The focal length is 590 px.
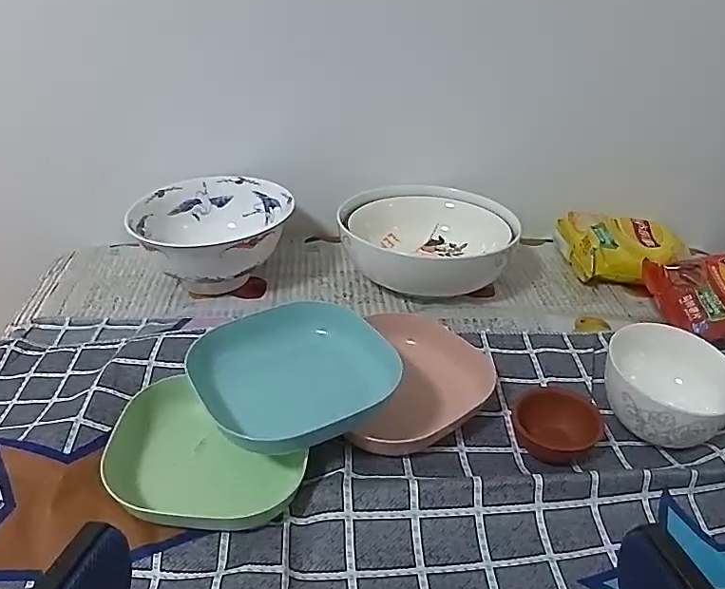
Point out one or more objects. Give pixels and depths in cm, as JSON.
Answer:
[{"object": "green plate", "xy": [197, 471], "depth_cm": 39.0}]

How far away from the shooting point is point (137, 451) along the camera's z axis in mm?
396

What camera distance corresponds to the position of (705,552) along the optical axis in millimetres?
327

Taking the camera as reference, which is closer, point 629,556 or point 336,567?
point 629,556

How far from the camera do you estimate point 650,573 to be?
3.46 inches

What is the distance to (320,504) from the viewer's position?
0.355 meters

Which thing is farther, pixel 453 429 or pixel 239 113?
pixel 239 113

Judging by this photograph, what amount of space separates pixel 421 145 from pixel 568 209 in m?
0.216

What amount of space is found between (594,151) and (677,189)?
149 millimetres

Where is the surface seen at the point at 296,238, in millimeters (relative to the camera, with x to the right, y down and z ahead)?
(-81, -69, 719)

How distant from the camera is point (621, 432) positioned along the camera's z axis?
435 millimetres

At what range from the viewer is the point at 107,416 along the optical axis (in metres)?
0.413

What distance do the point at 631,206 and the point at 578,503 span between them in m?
0.512

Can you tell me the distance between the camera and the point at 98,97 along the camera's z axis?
61.9 cm

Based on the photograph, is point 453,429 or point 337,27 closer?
point 453,429

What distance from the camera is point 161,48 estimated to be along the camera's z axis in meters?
0.602

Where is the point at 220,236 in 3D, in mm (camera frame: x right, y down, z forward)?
(-164, -70, 667)

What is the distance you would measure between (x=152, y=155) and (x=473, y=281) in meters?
0.403
